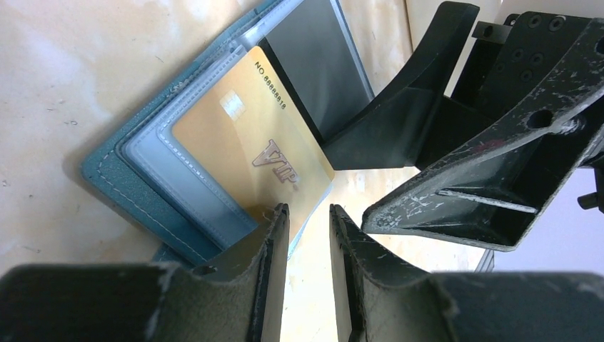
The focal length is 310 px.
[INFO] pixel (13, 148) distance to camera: 3.3 in
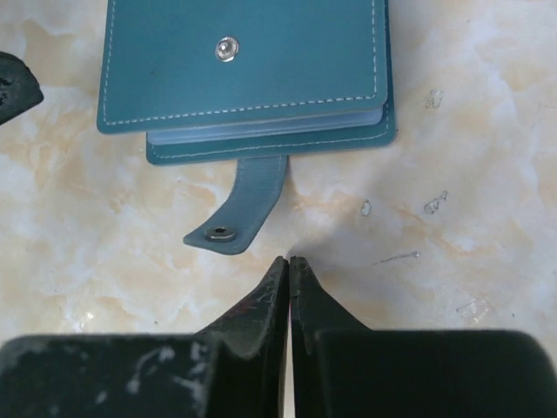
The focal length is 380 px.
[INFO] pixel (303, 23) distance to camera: 4.7 in
